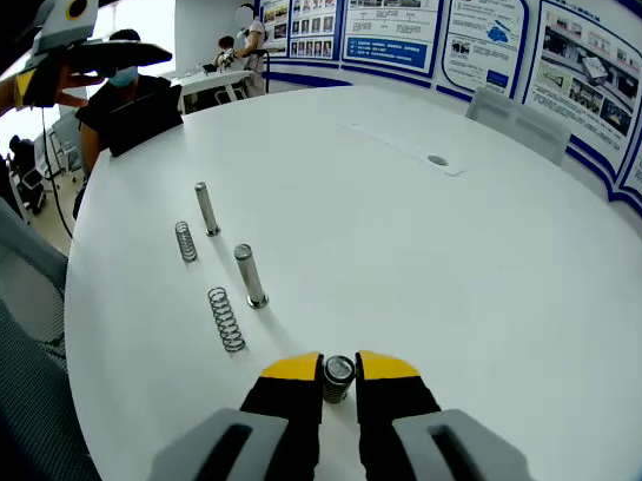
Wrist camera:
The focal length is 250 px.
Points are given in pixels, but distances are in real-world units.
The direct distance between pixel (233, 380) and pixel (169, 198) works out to twenty-six centimetres.
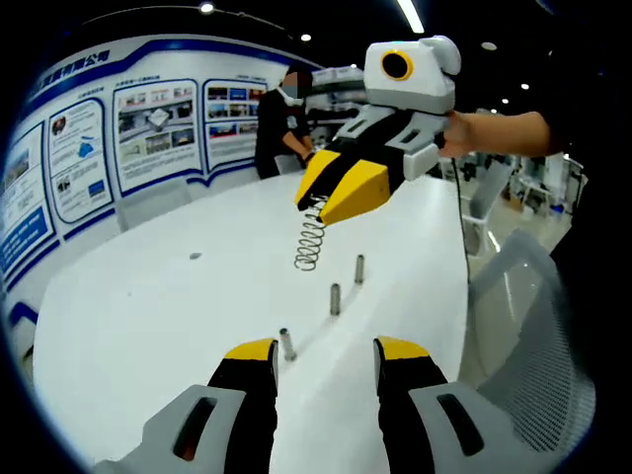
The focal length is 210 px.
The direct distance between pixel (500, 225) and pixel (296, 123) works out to three hundred centimetres.
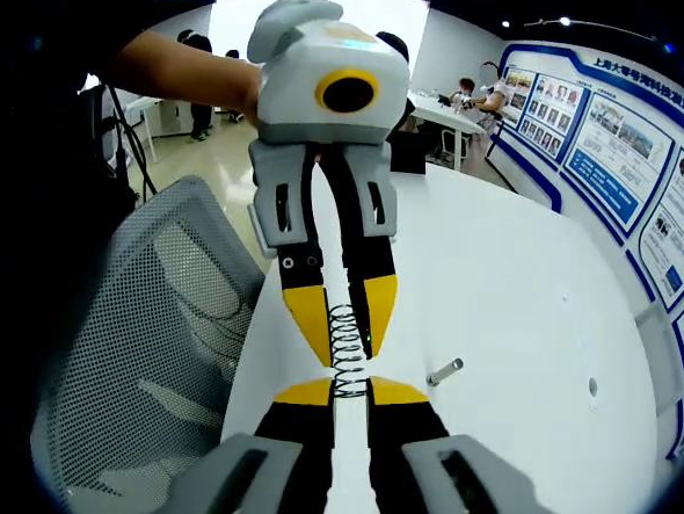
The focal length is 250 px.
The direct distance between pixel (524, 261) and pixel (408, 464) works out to fifty-five centimetres.
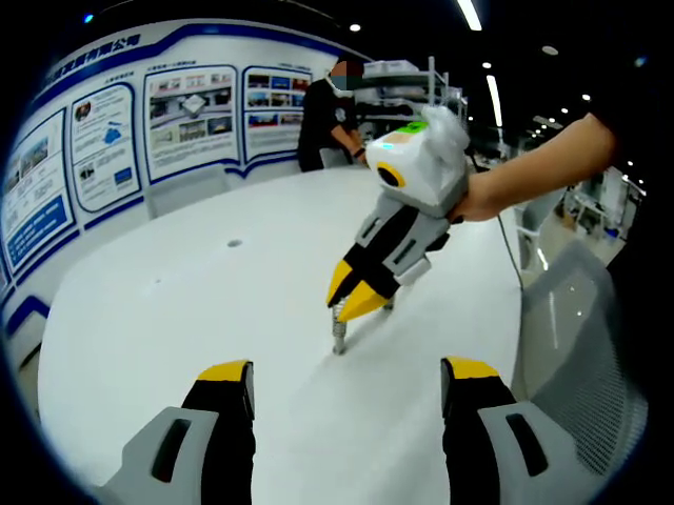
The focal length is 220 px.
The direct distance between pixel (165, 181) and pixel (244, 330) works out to ninety-one centimetres.
